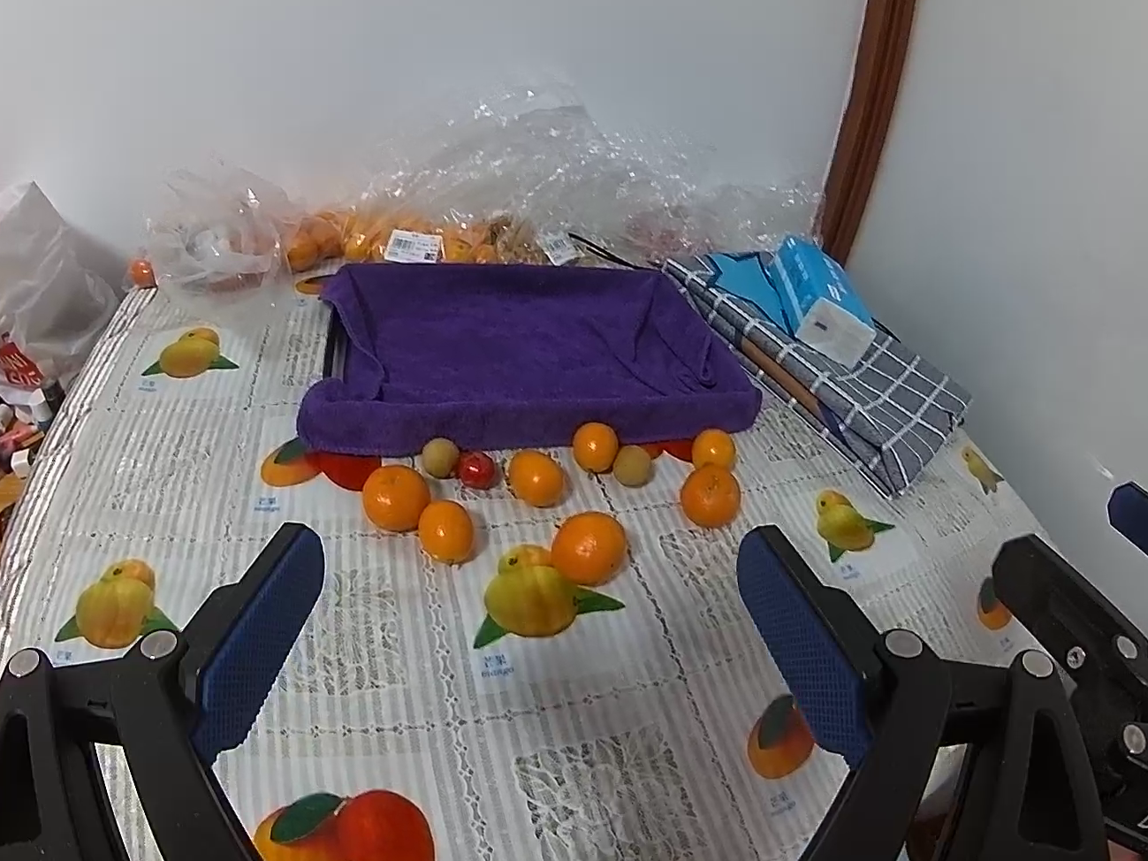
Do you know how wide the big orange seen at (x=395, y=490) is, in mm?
37 mm
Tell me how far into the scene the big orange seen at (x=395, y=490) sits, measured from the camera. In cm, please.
29.9 cm
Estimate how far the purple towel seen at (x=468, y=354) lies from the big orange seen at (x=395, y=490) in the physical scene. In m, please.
0.174 m
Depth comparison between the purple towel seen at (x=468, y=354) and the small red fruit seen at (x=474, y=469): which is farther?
the purple towel
